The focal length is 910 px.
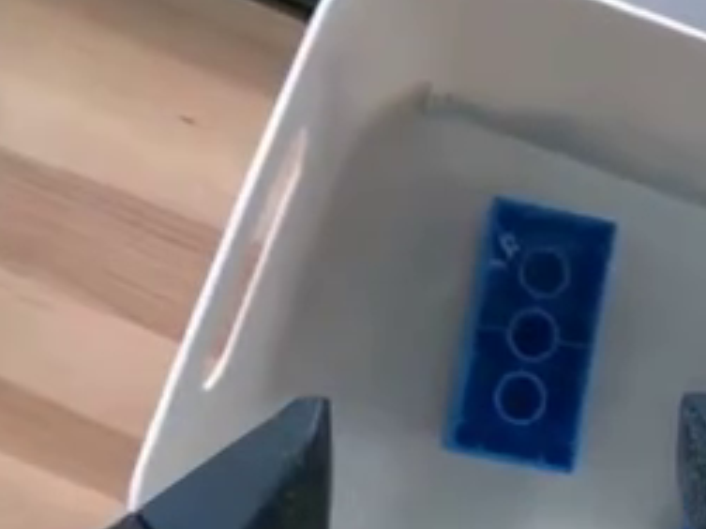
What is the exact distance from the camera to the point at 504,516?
0.804 feet

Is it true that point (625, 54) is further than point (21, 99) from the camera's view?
No

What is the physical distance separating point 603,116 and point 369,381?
0.09 meters

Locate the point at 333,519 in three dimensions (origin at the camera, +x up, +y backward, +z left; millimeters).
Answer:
(-68, -246, 5)

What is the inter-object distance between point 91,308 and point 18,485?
0.05 metres

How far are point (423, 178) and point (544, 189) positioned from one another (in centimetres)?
3.4

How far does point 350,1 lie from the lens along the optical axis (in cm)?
18.7

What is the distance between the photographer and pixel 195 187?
0.26 meters

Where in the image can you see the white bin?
(330, 105)

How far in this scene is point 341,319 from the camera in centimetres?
25.5

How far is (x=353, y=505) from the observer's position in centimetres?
24.6

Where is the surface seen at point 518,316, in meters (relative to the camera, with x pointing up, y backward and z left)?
(-0.014, -0.236, -0.044)

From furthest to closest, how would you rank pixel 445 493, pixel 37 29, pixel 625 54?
pixel 37 29 → pixel 445 493 → pixel 625 54

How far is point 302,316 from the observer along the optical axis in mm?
255

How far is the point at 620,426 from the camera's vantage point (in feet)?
0.81

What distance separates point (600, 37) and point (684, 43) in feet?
0.06

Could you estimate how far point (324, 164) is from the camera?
0.25 metres

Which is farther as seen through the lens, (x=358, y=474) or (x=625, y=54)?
(x=358, y=474)
